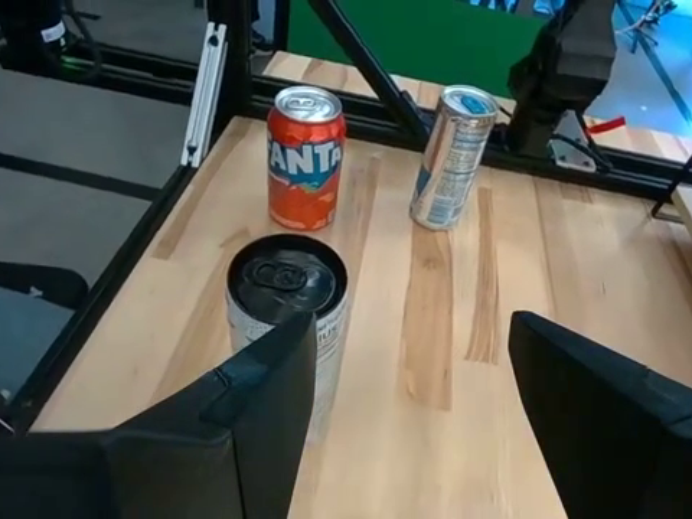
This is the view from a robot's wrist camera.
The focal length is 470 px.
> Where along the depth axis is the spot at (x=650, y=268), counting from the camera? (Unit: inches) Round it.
19 inches
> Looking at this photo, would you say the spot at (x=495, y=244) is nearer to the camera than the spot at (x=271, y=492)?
no
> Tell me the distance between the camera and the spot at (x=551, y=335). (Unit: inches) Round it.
3 inches
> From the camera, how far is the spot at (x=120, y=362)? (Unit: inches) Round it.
14 inches
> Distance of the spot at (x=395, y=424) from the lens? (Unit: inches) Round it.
13 inches
